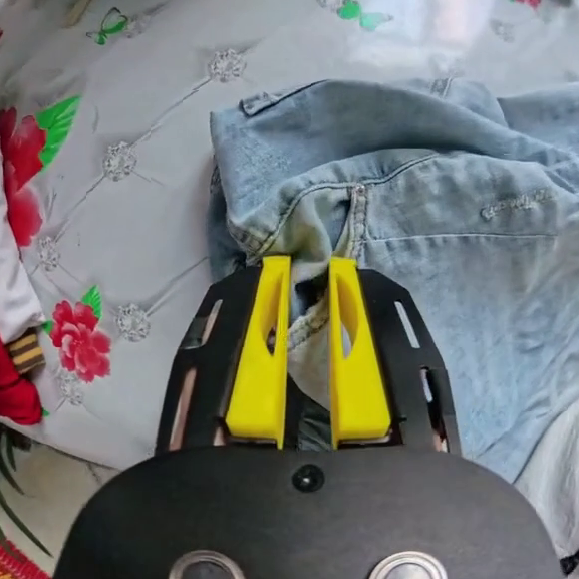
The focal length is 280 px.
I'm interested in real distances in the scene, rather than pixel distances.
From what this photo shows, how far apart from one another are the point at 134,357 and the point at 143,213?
0.108m

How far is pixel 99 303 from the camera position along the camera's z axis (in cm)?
19.3

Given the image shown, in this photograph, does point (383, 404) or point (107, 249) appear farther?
point (107, 249)

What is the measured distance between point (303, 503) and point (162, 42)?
274 mm

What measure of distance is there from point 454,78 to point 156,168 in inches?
9.29

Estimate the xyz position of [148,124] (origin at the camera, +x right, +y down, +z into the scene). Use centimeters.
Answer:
(-10.5, -11.4, 16.7)

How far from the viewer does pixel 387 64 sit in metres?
0.156

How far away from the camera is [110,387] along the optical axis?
0.204 meters

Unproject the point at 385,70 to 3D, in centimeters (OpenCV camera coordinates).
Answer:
(6.8, -15.7, 15.7)

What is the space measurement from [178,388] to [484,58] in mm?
303

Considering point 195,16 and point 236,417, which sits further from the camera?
point 195,16

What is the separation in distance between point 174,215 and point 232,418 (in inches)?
6.06

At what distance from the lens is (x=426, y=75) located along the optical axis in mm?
156

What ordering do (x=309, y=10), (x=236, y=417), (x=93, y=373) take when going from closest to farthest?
(x=236, y=417) < (x=309, y=10) < (x=93, y=373)

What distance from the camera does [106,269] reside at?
188 mm

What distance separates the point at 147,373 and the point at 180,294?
7.1 centimetres

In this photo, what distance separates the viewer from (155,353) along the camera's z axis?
0.198 m

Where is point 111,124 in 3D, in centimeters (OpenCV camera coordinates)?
(-13.8, -11.9, 16.7)

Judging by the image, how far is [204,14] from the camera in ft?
0.489

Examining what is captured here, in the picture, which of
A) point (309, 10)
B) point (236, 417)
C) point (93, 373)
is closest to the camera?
point (236, 417)

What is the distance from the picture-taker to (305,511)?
1.77 inches

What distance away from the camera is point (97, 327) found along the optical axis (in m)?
0.197
